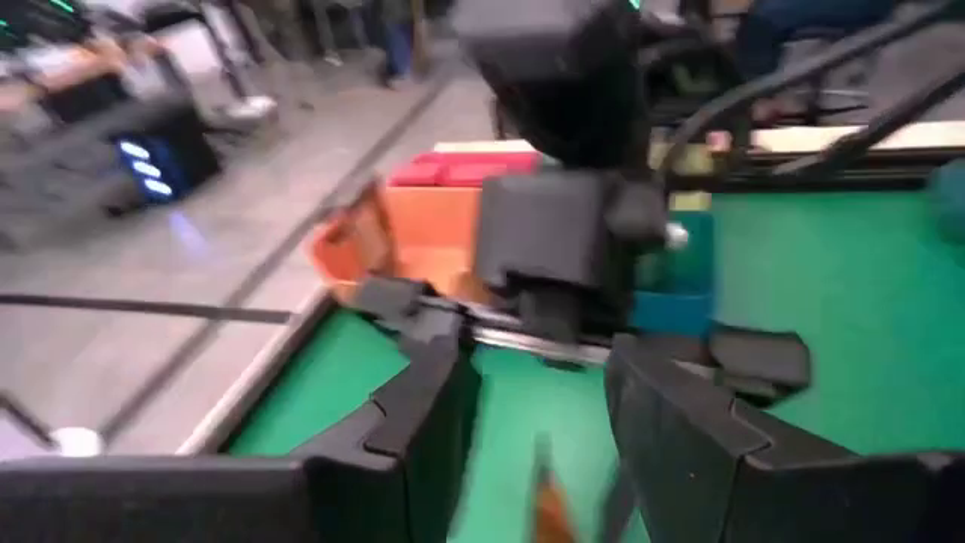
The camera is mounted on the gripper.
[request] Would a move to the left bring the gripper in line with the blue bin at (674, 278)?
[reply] no
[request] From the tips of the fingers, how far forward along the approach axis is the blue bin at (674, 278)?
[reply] 36.5 cm from the fingertips.
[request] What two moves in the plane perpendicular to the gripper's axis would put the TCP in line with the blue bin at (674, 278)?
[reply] It's 17.7 cm to the right and 11.4 cm down in the gripper's frame.
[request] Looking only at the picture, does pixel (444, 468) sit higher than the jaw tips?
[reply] No.
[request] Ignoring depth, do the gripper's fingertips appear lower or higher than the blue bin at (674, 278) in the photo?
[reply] In the photo, the gripper's fingertips appear lower than the blue bin at (674, 278).
